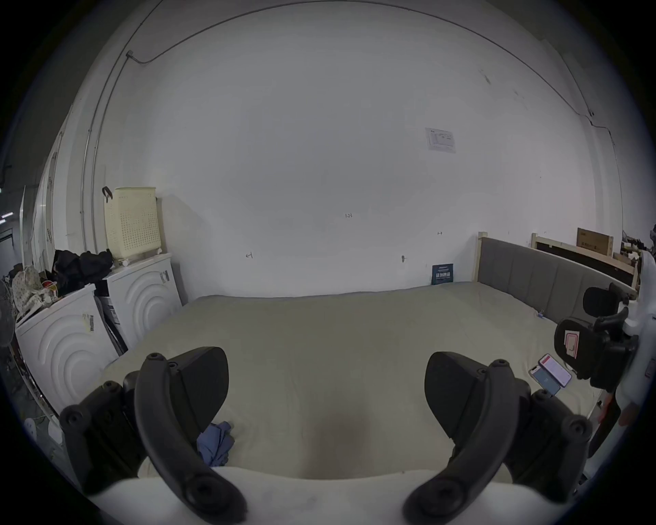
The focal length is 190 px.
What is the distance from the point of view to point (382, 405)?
40.0 centimetres

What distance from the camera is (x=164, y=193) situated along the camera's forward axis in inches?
41.20

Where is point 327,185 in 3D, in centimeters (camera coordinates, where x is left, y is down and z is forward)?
(0.8, -45.2, 106.6)

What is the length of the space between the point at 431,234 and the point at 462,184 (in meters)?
0.441

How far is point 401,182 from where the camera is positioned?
1060 mm

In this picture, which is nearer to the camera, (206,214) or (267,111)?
(267,111)

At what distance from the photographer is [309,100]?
3.020 feet

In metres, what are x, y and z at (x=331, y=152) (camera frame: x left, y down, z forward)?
(-0.018, -0.650, 1.017)

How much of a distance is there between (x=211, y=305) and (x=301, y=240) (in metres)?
0.691

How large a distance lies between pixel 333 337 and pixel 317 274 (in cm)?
52.3

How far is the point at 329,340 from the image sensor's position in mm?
708

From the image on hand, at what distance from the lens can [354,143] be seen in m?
1.003

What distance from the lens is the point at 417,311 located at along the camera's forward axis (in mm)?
860

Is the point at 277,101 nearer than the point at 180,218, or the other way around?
the point at 277,101

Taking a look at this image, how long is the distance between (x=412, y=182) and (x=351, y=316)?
873 mm

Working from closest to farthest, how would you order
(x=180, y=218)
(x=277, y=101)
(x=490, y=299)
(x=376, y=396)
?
(x=376, y=396), (x=490, y=299), (x=277, y=101), (x=180, y=218)

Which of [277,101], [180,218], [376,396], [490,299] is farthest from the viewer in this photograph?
[180,218]

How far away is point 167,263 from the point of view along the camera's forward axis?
1.022m

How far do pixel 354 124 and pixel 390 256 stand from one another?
0.851 meters

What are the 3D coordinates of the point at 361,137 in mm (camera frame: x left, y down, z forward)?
(-200, -750, 993)

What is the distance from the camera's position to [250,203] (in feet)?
3.566

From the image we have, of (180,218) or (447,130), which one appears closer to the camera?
(447,130)

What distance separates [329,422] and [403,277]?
100.9 centimetres
